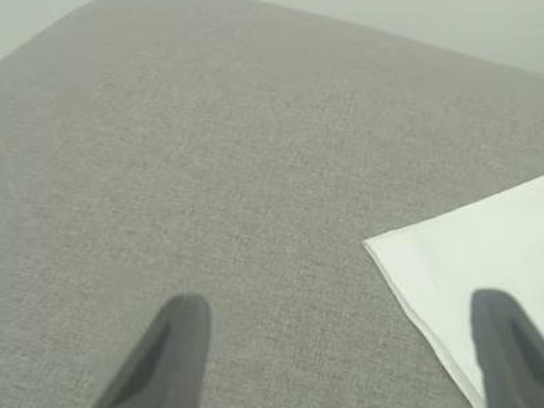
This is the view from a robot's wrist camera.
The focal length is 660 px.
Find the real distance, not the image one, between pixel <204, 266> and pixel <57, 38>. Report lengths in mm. Approximately 238 mm.
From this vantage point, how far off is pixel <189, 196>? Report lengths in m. Pixel <189, 196> sits about 0.331 m away.
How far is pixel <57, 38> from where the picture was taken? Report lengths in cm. It's about 46.0 cm away.
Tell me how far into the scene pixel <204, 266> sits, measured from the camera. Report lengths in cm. Maybe 29.5 cm.
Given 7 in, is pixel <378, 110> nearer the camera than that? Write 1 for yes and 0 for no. 0
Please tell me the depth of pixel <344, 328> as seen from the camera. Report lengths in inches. I'd estimate 10.8 in.
